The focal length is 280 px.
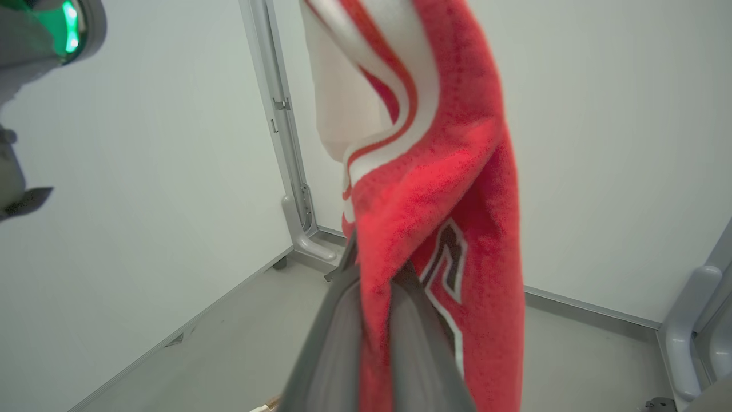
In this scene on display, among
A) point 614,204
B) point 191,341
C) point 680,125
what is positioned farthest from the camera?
point 191,341

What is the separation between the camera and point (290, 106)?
0.758m

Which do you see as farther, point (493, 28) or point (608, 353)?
point (608, 353)

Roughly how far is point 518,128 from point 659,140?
20.2cm

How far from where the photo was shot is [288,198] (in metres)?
0.769

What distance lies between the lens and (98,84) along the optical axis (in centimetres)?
41.2

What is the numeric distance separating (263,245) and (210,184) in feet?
0.726

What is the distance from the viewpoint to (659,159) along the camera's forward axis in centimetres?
42.5

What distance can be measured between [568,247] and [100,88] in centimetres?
87.3

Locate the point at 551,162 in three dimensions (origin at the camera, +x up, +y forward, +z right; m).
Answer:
(0.078, 0.509, 0.337)

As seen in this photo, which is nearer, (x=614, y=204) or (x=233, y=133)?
(x=614, y=204)

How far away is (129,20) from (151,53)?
0.053 meters

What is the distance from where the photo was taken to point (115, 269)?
0.486 meters

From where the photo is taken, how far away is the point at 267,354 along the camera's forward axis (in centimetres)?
62.4

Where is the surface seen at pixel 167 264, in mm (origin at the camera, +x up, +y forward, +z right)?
(-118, 557, -404)

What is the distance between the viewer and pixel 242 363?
61.0 cm

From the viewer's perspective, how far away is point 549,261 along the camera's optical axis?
590 mm

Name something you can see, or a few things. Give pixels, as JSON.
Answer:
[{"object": "red fabric", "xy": [434, 189]}]
